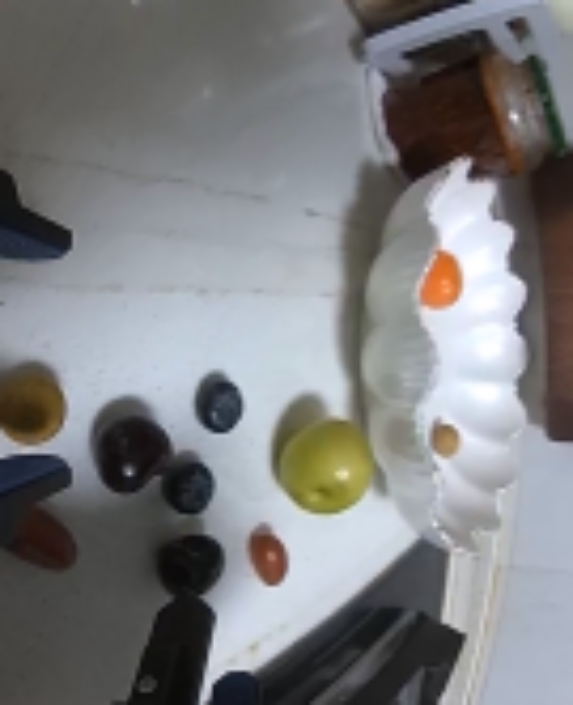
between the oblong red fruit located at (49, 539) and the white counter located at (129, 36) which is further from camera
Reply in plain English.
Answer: Of the oblong red fruit located at (49, 539) and the white counter located at (129, 36), the one sitting further away is the white counter.
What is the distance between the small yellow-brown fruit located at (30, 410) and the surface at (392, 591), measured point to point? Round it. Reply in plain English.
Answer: The straight-line distance between the small yellow-brown fruit located at (30, 410) and the surface at (392, 591) is 33 centimetres.
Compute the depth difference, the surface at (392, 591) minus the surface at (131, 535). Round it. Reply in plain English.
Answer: The depth of the surface at (392, 591) exceeds that of the surface at (131, 535) by 18 centimetres.
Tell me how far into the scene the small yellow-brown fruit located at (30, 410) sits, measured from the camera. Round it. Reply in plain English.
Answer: The image puts the small yellow-brown fruit located at (30, 410) at a depth of 14 centimetres.
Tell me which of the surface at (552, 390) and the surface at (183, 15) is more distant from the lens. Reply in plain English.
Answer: Comparing the surface at (183, 15) and the surface at (552, 390), the more distant object is the surface at (552, 390).
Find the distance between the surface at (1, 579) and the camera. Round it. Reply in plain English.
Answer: The estimated depth of the surface at (1, 579) from the camera is 14 centimetres.
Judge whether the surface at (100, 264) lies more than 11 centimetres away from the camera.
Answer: yes
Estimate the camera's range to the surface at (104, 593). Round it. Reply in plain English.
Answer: From the lens, the surface at (104, 593) is about 17 centimetres away.
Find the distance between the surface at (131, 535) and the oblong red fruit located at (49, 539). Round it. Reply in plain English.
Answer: The segment joining the surface at (131, 535) and the oblong red fruit located at (49, 539) has a length of 5 centimetres.
